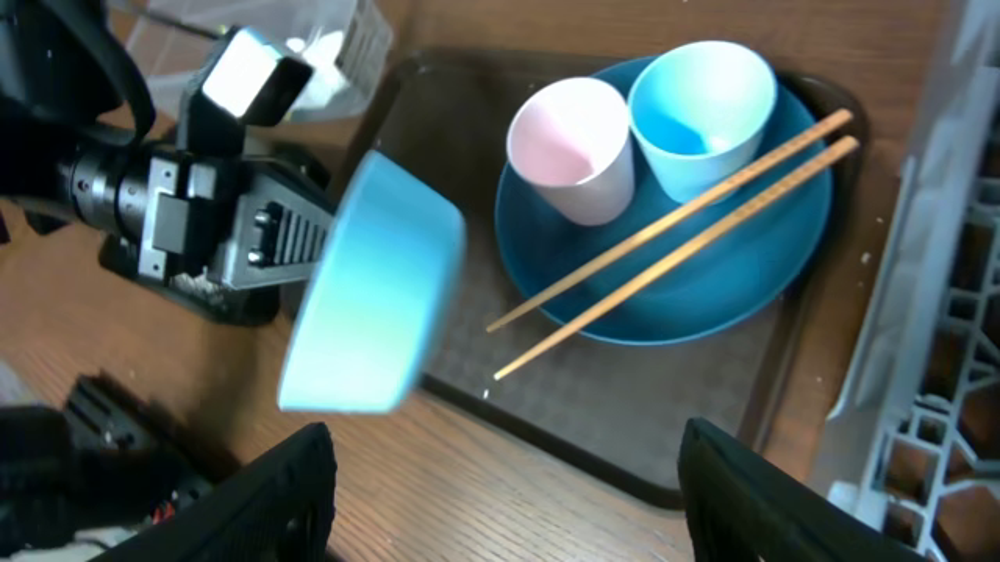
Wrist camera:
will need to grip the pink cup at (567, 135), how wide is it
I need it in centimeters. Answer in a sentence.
The pink cup at (567, 135) is approximately 7.4 cm in width.

